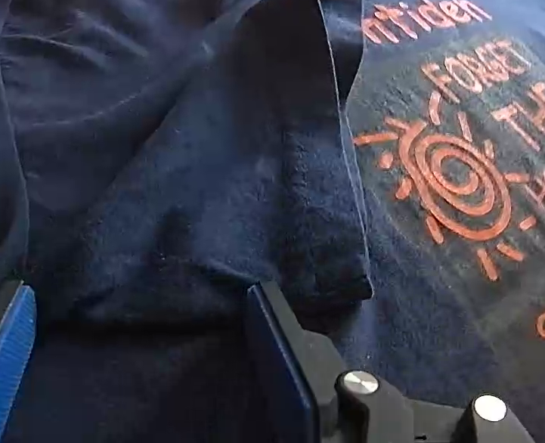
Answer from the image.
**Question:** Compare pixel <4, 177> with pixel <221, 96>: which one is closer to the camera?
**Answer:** pixel <4, 177>

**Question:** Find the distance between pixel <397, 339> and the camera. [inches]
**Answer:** 5.2in

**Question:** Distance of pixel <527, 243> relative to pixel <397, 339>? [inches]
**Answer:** 3.0in

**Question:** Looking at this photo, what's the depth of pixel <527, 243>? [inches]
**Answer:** 6.4in

